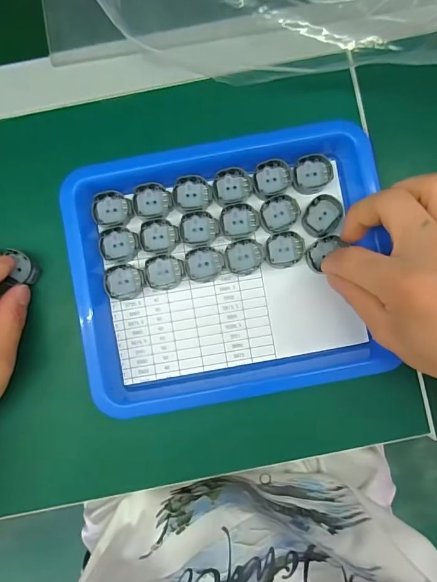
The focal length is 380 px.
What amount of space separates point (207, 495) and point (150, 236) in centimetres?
20.4

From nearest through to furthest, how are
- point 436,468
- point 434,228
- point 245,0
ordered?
point 434,228 < point 245,0 < point 436,468

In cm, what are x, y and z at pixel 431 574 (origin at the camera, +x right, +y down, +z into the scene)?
(16.9, 22.5, 29.8)

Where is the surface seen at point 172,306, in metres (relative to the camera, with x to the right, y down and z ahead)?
(-0.034, 0.011, 0.277)

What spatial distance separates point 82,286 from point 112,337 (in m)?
0.04

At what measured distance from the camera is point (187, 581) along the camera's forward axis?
24.7 centimetres

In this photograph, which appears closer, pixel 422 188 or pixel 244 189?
pixel 422 188

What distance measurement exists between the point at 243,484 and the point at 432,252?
0.778 ft

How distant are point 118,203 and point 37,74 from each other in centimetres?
12.0

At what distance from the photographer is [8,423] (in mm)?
264

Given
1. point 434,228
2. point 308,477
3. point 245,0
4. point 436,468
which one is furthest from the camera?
point 436,468

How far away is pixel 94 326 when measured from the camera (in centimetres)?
25.8

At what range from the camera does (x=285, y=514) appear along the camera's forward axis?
1.001ft

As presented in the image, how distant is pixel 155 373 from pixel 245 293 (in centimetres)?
8.8

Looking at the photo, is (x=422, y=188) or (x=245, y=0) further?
(x=245, y=0)

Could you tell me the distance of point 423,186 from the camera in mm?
209

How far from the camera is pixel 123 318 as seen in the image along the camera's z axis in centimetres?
27.6

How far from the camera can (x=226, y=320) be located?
27.6cm

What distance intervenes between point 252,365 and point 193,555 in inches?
5.42

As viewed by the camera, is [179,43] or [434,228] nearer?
[434,228]

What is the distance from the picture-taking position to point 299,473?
34.7 centimetres

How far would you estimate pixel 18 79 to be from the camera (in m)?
0.28

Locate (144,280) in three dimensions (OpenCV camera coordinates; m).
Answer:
(-0.053, -0.007, 0.270)
